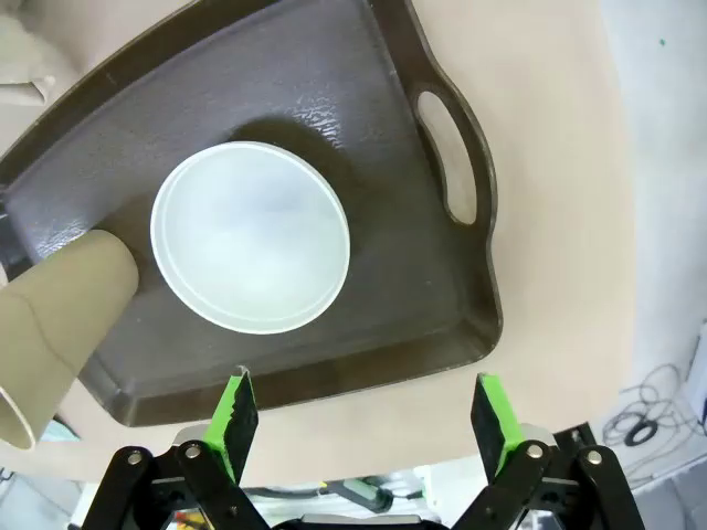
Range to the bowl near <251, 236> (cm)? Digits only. 25.8
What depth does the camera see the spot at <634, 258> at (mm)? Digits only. 264
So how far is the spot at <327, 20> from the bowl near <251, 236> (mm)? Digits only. 145
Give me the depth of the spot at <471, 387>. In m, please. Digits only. 0.332
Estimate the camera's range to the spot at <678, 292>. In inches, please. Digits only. 50.0
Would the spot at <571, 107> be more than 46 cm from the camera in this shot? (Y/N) N.
